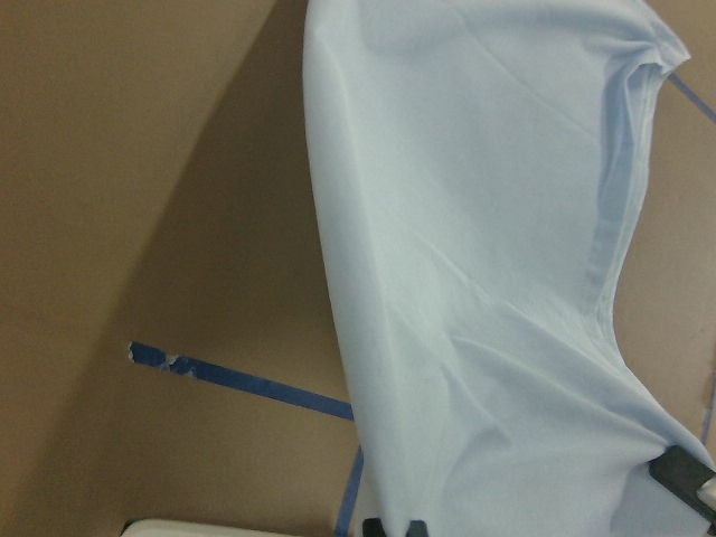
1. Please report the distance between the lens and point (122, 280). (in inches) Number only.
10.6
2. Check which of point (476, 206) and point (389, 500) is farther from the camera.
point (476, 206)
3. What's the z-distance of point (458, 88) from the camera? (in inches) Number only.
14.2
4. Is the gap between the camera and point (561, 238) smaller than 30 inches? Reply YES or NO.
YES
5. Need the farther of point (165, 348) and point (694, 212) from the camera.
point (694, 212)
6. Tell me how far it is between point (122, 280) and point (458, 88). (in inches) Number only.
9.8
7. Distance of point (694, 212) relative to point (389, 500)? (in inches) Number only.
20.4
